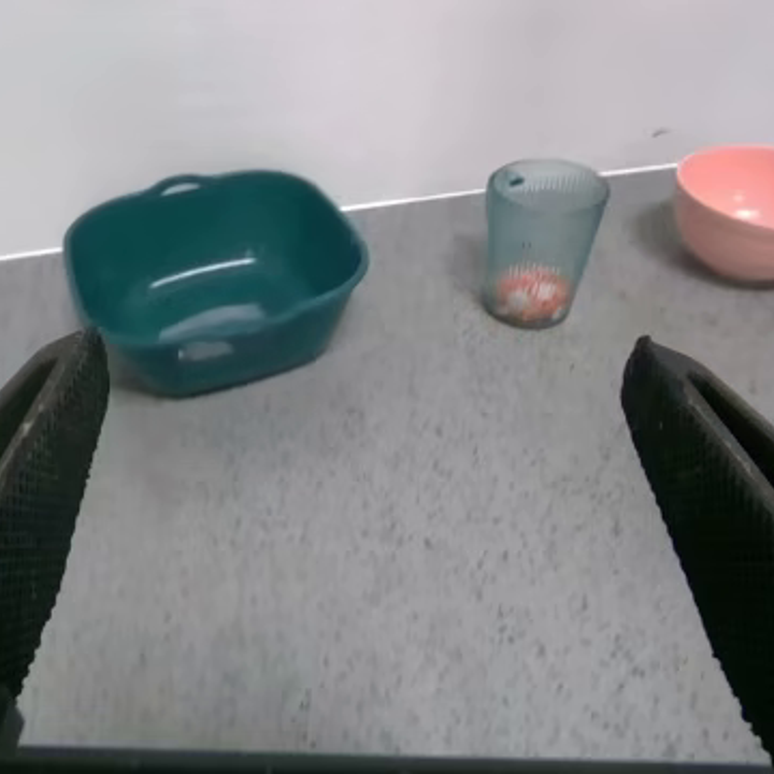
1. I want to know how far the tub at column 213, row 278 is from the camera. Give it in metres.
0.61m
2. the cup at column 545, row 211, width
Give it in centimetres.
7cm
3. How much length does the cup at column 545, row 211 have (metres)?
0.13m
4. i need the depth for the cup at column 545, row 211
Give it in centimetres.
48cm
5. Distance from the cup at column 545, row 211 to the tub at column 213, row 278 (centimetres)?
28cm
